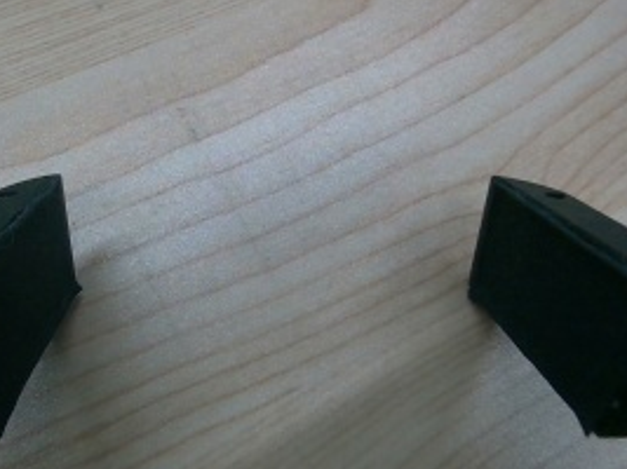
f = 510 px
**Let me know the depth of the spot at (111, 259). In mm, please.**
Approximately 98 mm.

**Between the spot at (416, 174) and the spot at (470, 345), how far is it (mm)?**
Approximately 38 mm.

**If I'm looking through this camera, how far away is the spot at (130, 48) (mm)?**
Approximately 118 mm.

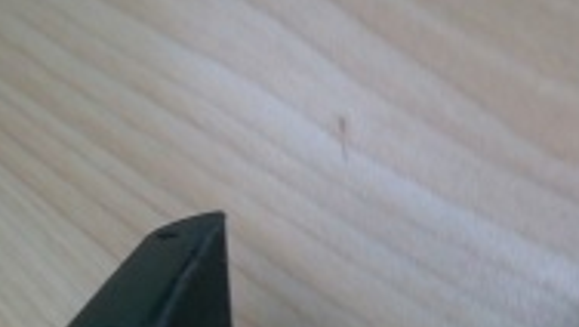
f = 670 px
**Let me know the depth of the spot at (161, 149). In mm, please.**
Approximately 139 mm.

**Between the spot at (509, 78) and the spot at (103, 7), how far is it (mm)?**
Approximately 94 mm.

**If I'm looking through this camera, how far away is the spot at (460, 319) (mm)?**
Approximately 110 mm.

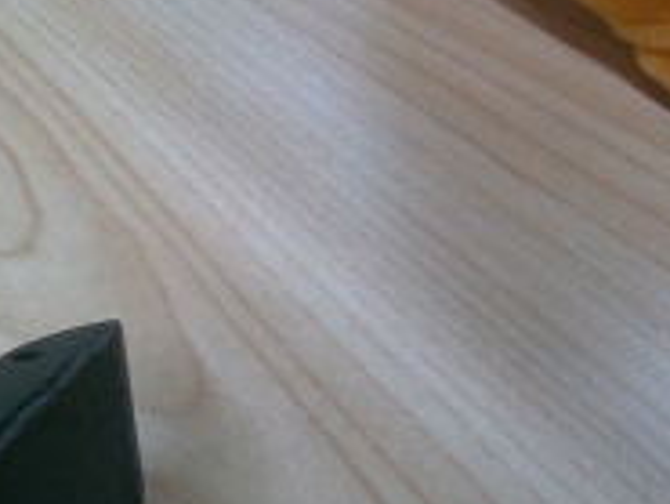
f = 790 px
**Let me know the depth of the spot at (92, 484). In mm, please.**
Approximately 77 mm.

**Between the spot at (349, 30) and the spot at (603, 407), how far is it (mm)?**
Approximately 76 mm.

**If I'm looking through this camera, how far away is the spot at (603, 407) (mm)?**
Approximately 98 mm.

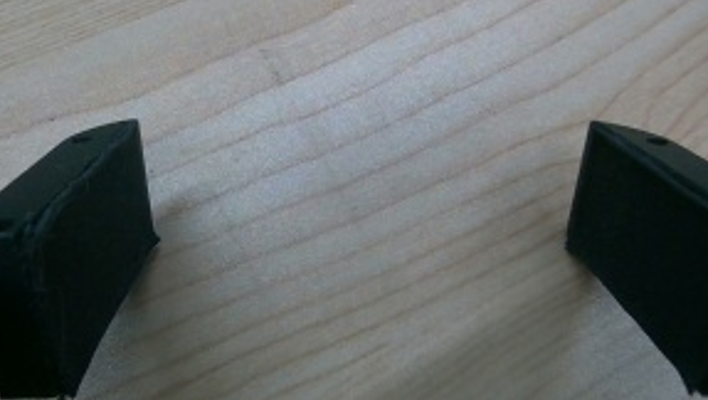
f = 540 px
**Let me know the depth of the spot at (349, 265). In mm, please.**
Approximately 100 mm.

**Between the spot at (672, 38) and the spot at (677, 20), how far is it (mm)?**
Approximately 6 mm.

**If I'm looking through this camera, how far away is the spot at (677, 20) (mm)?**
Approximately 126 mm.

